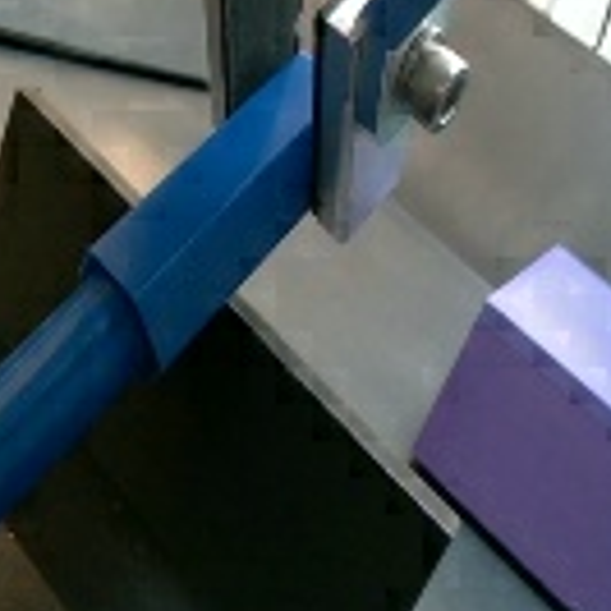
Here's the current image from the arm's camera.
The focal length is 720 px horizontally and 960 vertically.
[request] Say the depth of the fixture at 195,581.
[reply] approximately 14.6 centimeters
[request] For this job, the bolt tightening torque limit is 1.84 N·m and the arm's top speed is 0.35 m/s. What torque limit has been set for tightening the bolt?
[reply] The bolt tightening torque limit is 1.84 N·m.
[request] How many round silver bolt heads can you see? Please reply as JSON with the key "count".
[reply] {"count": 1}
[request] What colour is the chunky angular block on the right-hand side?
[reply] Purple
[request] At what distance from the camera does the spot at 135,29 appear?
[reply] approximately 42.4 centimeters
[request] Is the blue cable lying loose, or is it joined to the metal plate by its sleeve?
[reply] Joined to the metal plate
